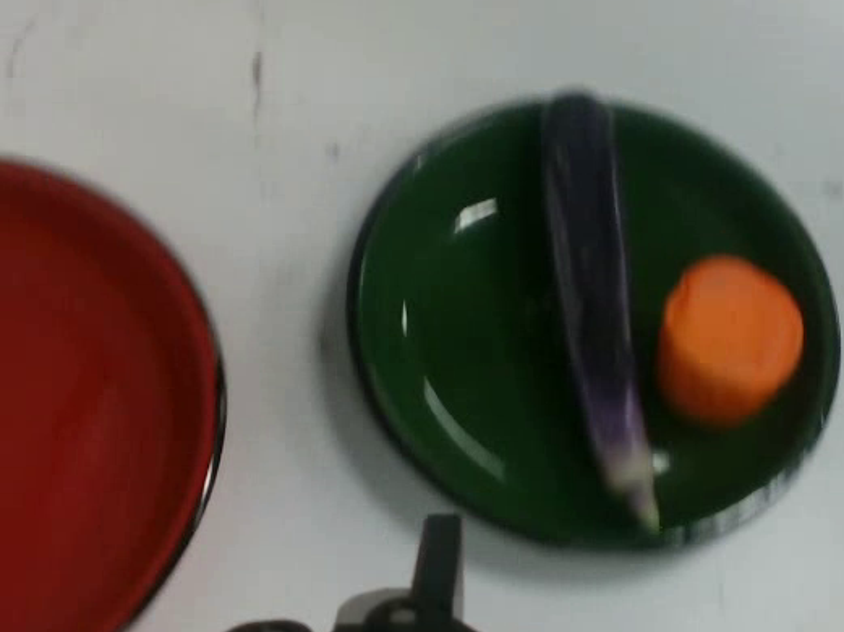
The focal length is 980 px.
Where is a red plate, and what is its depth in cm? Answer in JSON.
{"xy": [109, 362], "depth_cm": 41.0}
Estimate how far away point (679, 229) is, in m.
0.48
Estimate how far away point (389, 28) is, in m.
0.52
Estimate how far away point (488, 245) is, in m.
0.47
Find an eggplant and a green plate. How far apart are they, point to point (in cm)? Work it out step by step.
Eggplant: pixel (577, 135), depth: about 45.6 cm
Green plate: pixel (451, 310), depth: about 44.8 cm
Difference in the image plane: about 10.1 cm
Depth difference = 45.6 - 44.8 = 0.8 cm
Straight-line distance = sqrt(difference in the image plane^2 + depth difference^2) = sqrt(10.1^2 + 0.8^2) = 10.1 cm
